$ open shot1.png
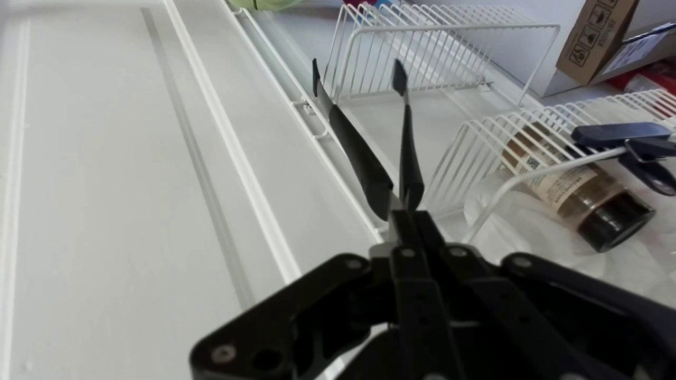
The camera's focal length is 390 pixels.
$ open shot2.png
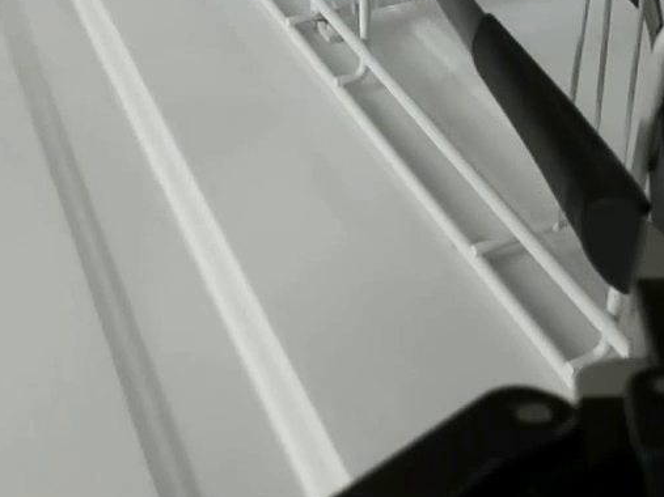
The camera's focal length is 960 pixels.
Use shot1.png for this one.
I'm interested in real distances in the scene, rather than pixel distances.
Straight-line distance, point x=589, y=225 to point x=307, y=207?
Looks like 21 centimeters.

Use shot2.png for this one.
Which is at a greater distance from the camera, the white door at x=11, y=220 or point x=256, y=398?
The white door at x=11, y=220 is more distant.

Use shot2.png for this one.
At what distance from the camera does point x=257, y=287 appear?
Roughly 34 centimeters.

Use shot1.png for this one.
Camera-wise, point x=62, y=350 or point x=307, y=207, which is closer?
Going with point x=62, y=350.

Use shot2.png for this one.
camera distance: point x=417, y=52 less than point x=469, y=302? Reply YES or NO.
NO

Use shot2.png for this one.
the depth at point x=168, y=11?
Around 50 centimeters.

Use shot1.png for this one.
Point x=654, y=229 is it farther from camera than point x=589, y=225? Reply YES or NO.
YES

